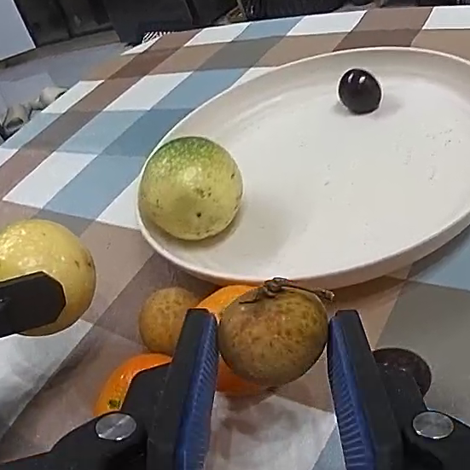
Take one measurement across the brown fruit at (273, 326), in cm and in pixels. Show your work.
True span ≈ 2.7 cm
Edges: (258, 383), (286, 283)
Span in the image = √((286 - 258)² + (383 - 283)²) = 104 px
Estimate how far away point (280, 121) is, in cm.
34.1
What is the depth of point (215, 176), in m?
0.249
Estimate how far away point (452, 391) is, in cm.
16.8
